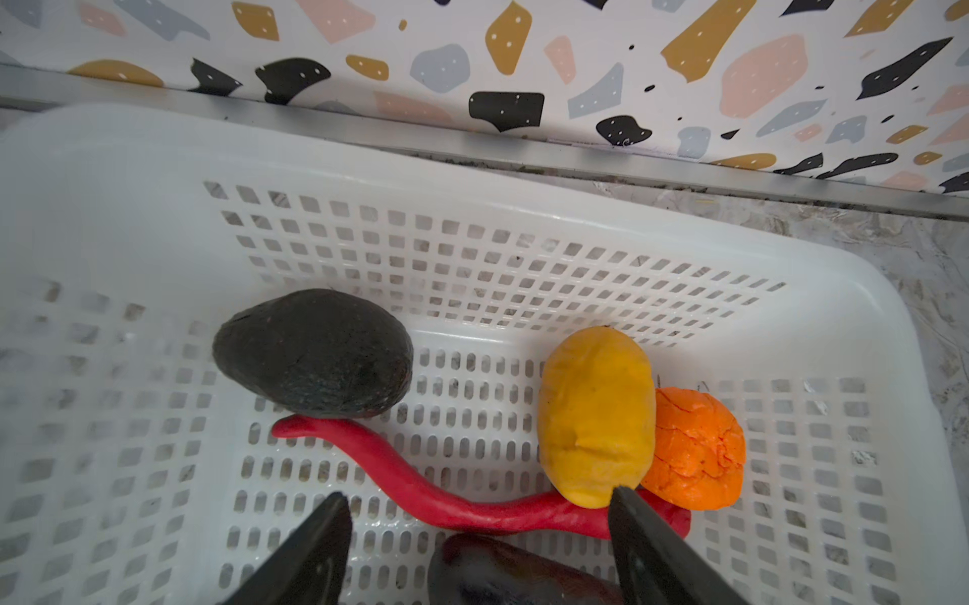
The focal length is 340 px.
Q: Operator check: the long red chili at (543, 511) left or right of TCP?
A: Right
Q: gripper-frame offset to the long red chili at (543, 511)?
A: Right 0.037m, down 0.083m, forward 0.059m
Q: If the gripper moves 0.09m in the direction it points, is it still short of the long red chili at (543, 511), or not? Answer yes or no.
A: No
